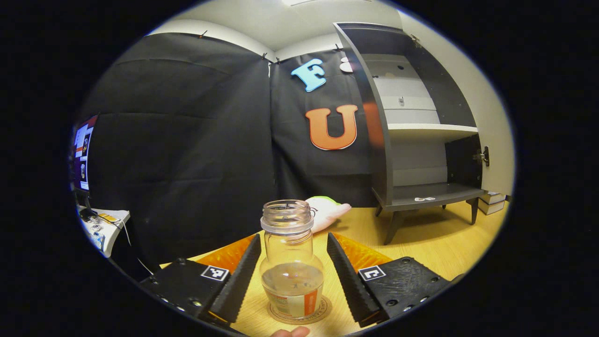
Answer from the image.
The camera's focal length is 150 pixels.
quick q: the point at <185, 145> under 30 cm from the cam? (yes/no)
No
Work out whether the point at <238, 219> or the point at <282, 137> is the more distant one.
The point at <282, 137>
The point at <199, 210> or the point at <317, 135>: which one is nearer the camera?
The point at <199, 210>
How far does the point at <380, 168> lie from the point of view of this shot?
34.7 cm
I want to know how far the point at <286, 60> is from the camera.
97.5 cm
